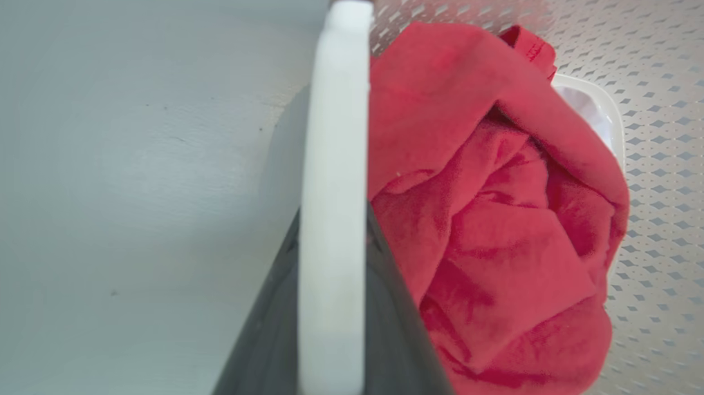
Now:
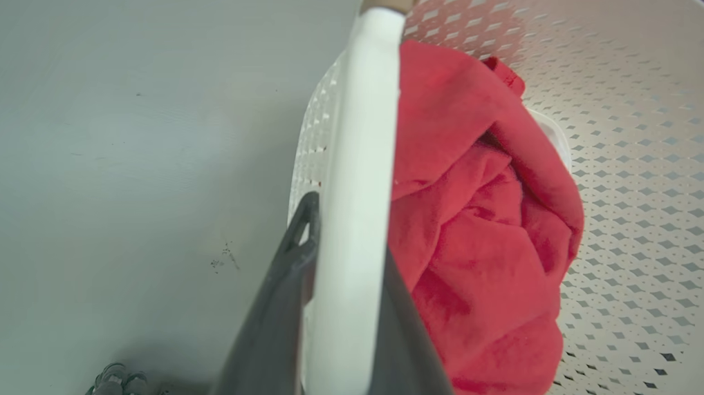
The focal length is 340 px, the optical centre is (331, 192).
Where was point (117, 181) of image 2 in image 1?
out of view
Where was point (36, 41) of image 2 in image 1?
out of view
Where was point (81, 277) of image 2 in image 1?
out of view
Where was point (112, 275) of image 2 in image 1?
out of view
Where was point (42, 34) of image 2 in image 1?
out of view
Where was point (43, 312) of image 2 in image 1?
out of view
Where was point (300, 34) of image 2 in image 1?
hidden
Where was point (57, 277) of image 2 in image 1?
out of view
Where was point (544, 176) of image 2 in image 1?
moved
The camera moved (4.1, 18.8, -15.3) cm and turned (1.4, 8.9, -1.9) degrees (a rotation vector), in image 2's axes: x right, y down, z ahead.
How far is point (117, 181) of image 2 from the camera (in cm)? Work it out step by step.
Match in image 1: out of view, so can't triangulate
Estimated depth ≈ 31.7 cm
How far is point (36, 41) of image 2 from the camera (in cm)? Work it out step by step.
Match in image 1: out of view, so can't triangulate
Estimated depth ≈ 29.7 cm
